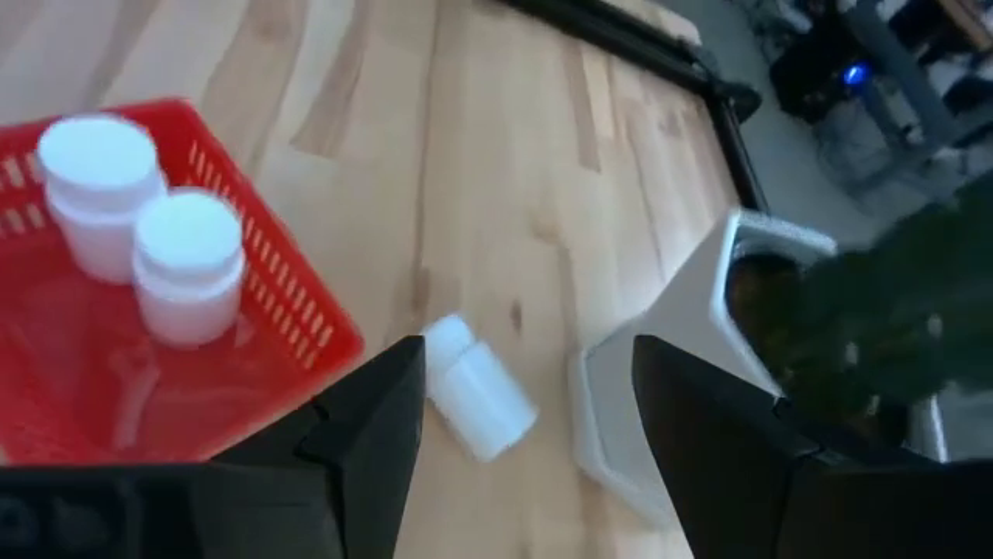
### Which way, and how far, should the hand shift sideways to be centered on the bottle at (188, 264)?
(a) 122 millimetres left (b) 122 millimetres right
(a) 122 millimetres left

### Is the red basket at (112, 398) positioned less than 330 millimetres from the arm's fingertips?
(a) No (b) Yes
(b) Yes

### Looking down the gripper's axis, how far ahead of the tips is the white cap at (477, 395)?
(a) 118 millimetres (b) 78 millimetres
(a) 118 millimetres

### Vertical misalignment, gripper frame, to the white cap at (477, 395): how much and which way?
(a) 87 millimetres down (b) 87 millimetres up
(a) 87 millimetres down

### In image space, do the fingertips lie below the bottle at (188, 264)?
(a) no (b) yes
(b) yes

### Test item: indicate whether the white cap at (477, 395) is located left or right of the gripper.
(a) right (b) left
(b) left

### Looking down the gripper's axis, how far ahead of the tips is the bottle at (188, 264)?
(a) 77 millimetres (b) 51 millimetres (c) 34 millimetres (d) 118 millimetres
(a) 77 millimetres

